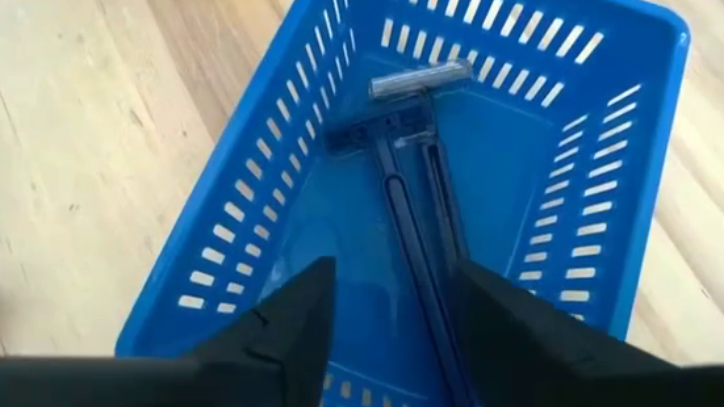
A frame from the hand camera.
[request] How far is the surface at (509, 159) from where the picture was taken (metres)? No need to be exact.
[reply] 0.17 metres.
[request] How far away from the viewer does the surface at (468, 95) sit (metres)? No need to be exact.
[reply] 0.18 metres.
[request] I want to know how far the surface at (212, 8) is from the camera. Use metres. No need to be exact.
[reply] 0.19 metres.
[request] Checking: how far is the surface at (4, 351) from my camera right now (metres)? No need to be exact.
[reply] 0.15 metres.
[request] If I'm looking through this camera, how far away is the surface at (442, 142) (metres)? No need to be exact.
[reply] 0.17 metres.
